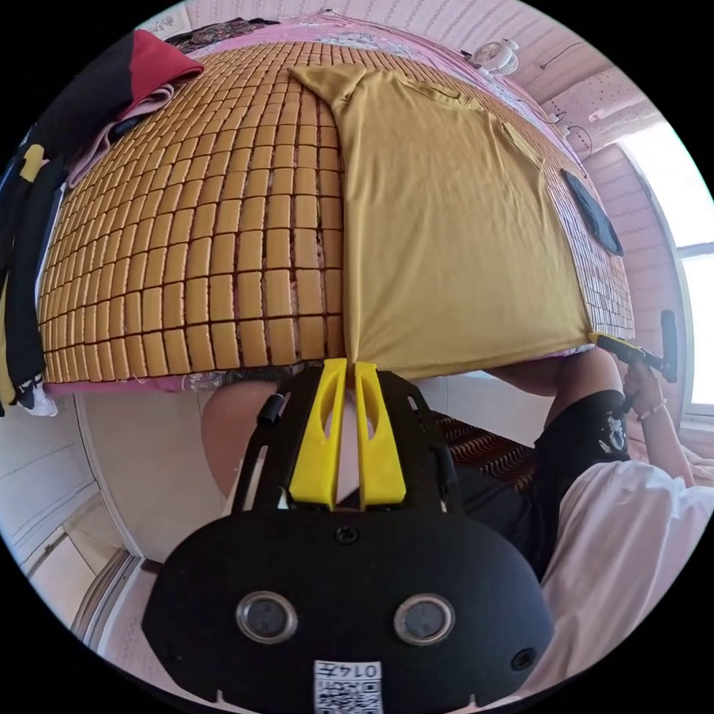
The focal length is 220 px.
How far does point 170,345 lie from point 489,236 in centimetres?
38.1

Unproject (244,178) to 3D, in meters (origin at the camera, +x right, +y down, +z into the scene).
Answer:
(-0.116, -0.185, 0.168)

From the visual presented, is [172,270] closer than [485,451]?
Yes

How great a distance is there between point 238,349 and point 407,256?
7.21 inches

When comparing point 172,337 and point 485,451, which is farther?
point 485,451

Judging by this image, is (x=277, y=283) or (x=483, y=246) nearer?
(x=277, y=283)

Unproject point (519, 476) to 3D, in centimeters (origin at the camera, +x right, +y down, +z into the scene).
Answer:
(29.2, 21.3, 30.0)

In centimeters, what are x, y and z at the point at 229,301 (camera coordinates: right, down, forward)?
(-10.9, -4.7, 16.8)

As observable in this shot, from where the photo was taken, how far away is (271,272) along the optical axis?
0.571 feet

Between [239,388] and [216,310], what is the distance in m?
0.08

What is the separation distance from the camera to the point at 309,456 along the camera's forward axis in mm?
70

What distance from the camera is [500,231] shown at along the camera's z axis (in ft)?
0.80

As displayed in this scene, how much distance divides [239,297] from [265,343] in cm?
4.6

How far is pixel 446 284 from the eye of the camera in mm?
218

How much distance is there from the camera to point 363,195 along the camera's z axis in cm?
19.9

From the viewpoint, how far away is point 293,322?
18.3 cm

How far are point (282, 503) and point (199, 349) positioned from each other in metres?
0.17

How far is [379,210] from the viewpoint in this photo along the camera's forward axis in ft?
0.67

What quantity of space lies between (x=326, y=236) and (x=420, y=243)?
98 millimetres

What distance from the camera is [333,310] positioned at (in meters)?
0.19

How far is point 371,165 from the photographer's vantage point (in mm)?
202

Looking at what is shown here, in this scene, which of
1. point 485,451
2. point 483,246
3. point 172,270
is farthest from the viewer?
point 485,451

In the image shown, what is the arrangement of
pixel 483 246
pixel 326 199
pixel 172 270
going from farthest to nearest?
pixel 483 246
pixel 326 199
pixel 172 270
